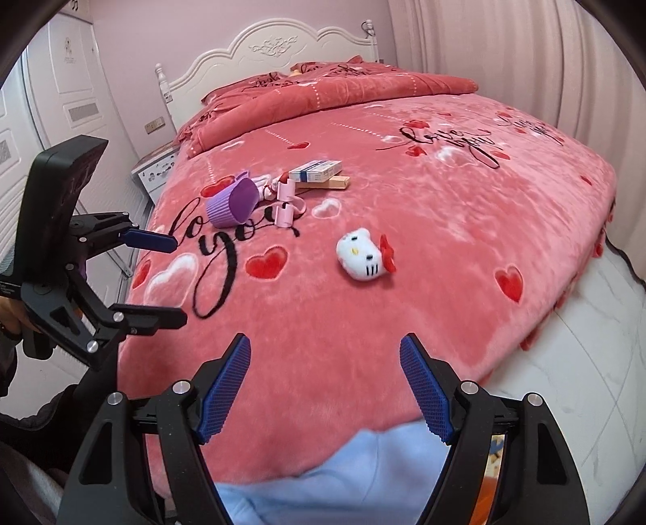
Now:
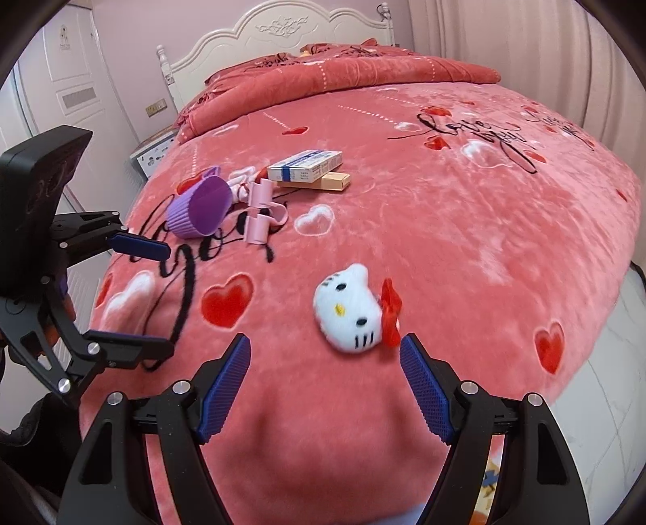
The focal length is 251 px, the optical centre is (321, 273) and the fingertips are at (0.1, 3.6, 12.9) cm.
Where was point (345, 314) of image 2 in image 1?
[358, 253]
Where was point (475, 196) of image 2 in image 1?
[445, 187]
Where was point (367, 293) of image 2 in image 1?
[371, 243]
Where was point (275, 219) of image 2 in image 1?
[297, 209]
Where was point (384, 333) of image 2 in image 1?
[384, 265]
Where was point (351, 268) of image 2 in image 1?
[359, 230]
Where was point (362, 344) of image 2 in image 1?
[371, 273]
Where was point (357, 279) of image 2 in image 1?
[363, 235]
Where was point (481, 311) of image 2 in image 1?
[450, 256]
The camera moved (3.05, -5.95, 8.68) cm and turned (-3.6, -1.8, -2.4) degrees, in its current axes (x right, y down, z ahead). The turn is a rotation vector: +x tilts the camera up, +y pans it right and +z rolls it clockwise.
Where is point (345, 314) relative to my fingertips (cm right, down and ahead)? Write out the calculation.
Match in image 1: (358, 253)
Lens distortion: small
Without the rotation = (358, 253) rotated by (3.6, 1.8, 2.4) degrees = (368, 239)
Parallax in y = 239 - 314 = -75 px
Pixels from centre = 239 - 273 = -34 px
Depth = (focal length · move down - pixels from centre · move ahead) / parallax = (251 · (-5.95) - (-34) · 8.68) / (-75) = (-1493.45 - (-295.12)) / (-75) = -1198.33 / (-75) = 16.0 cm
Right of the camera = (x - centre x) · depth / focal length = (345 - 321) · 16.0 / 251 = 1.5 cm
Down from the camera = (y - centre y) · depth / focal length = (314 - 273) · 16.0 / 251 = 2.6 cm
Offset = (right, down, depth) - fingertips = (1.5, 2.6, 16.0) - (0.1, 3.6, 12.9) = (1.4, -1.0, 3.1) cm
Between the fingers? no
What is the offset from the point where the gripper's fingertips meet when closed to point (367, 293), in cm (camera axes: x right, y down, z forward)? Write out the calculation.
Match in image 1: (371, 243)
Lens distortion: small
Without the rotation = (371, 243) rotated by (3.6, 1.8, 2.4) degrees = (381, 229)
Parallax in y = 229 - 293 = -64 px
Pixels from centre = 229 - 273 = -44 px
Depth = (focal length · move down - pixels from centre · move ahead) / parallax = (251 · (-5.95) - (-44) · 8.68) / (-64) = (-1493.45 - (-381.92)) / (-64) = -1111.53 / (-64) = 17.4 cm
Right of the camera = (x - centre x) · depth / focal length = (367 - 321) · 17.4 / 251 = 3.2 cm
Down from the camera = (y - centre y) · depth / focal length = (293 - 273) · 17.4 / 251 = 1.4 cm
Offset = (right, down, depth) - fingertips = (3.2, 1.4, 17.4) - (0.1, 3.6, 12.9) = (3.1, -2.2, 4.5) cm
Between the fingers? no
